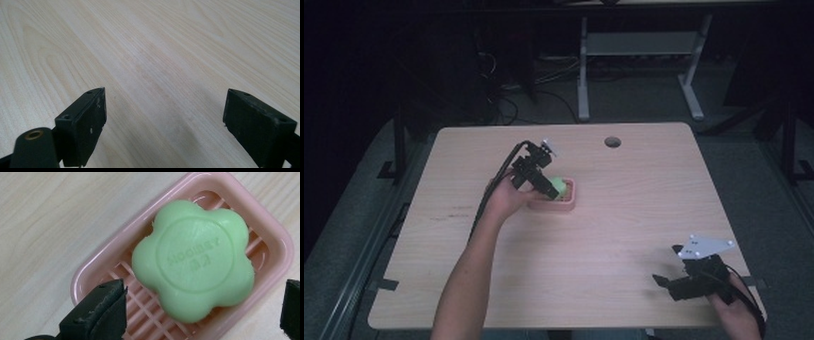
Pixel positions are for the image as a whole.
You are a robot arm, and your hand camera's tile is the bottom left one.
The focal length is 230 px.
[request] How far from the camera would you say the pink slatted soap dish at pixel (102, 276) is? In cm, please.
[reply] That's 14.3 centimetres.
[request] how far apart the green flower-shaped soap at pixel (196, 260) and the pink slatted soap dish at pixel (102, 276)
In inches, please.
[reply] They're about 2.5 inches apart.
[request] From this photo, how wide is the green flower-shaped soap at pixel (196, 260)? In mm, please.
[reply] Maybe 61 millimetres.
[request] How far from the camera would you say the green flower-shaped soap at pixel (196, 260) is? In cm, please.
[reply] Roughly 11.4 centimetres from the viewpoint.
